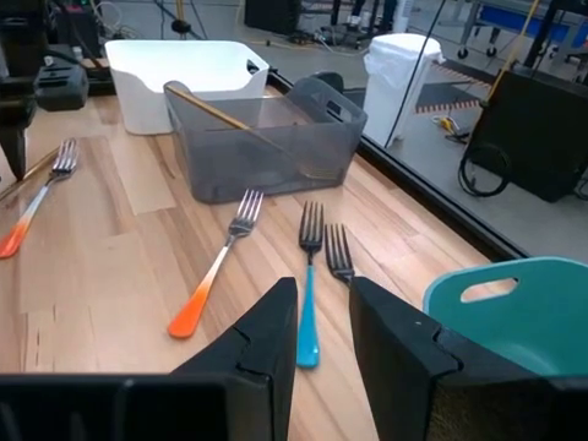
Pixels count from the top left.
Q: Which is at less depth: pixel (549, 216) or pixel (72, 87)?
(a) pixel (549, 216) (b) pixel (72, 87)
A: (b) pixel (72, 87)
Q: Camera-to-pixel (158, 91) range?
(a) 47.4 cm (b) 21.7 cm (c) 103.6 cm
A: (a) 47.4 cm
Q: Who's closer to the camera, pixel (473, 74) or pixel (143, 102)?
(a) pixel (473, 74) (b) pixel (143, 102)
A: (b) pixel (143, 102)
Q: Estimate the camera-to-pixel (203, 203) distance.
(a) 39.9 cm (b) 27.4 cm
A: (a) 39.9 cm
